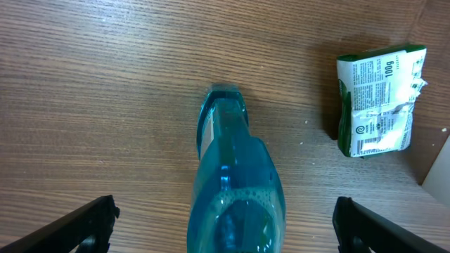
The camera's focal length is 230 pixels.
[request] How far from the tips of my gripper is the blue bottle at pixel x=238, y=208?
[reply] Something like 25 millimeters.
